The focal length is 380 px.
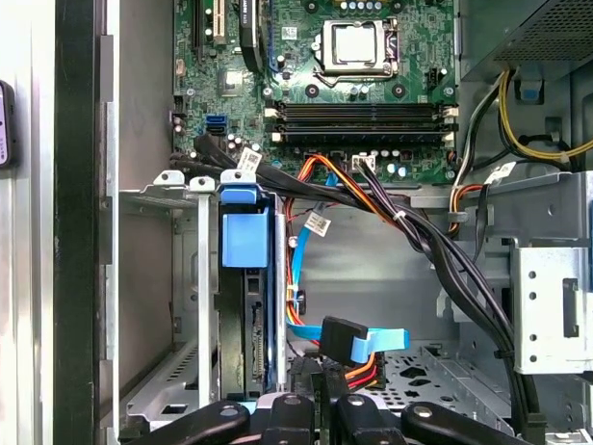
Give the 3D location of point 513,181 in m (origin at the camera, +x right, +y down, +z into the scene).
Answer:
(0.139, -0.026, 0.243)

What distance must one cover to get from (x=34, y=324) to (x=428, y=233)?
35.1 cm

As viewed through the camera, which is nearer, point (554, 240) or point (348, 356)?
point (348, 356)

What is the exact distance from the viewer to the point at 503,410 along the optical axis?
0.762 ft

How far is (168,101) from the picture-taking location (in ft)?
1.053

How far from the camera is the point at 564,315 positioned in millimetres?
182

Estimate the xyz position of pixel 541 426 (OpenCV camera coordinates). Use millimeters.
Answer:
(117, 97, 180)

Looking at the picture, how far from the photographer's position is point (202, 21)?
1.074ft

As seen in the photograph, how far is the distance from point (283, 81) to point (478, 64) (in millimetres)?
162

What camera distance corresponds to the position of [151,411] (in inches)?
7.47

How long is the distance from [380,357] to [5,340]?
13.67 inches

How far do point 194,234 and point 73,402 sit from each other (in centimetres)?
18.8

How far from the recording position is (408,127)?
0.324m

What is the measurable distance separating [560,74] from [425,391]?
291 millimetres

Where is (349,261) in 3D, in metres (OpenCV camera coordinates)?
(0.048, 0.035, 0.345)

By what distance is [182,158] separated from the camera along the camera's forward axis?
0.957 ft

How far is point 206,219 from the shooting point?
0.190 meters

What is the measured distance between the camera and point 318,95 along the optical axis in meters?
0.330

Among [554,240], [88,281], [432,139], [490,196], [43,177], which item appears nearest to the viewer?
[88,281]

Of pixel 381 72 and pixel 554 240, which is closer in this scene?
pixel 554 240

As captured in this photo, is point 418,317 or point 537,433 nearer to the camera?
point 537,433

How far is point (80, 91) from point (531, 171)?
319 mm

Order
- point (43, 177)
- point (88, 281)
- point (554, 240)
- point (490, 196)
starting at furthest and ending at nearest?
point (43, 177) > point (490, 196) > point (554, 240) > point (88, 281)
